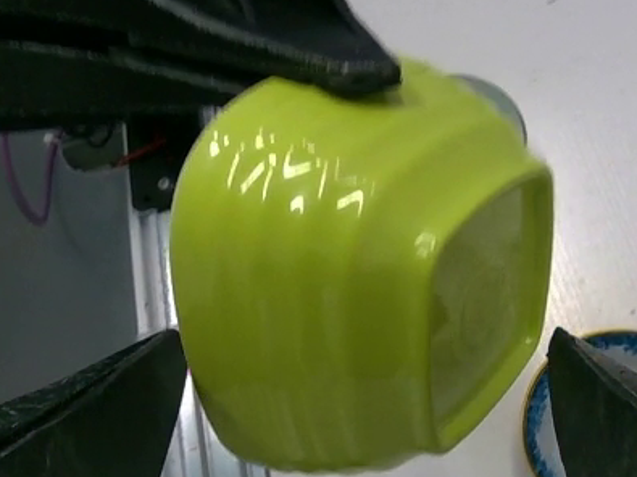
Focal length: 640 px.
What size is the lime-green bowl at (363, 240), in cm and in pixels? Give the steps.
Real span ≈ 7.7 cm
Edge pixels: (355, 102), (371, 468)
Apparent span = √((371 - 355)² + (468 - 102)²) = 366 px
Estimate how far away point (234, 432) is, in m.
0.14
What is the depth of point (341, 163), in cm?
11.9
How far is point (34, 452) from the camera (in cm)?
8.8
